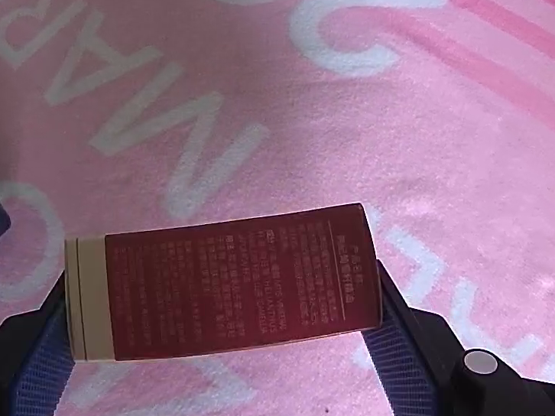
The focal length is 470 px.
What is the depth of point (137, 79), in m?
0.187
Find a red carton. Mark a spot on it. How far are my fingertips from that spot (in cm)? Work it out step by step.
Where the fingertips would meet: pixel (227, 283), depth ~ 12.9 cm
Red carton: pixel (225, 290), depth ~ 9.4 cm
Forward = object depth - fingertip depth = 9.4 - 12.9 = -3.5 cm
Right of the fingertips ~ -0.1 cm
Down from the fingertips ~ -0.8 cm
Total distance = sqrt(forward**2 + right**2 + down**2) = sqrt((-3.5)**2 + (-0.1)**2 + (-0.8)**2) = 3.6 cm
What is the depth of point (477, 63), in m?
0.175
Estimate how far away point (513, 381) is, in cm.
6.4
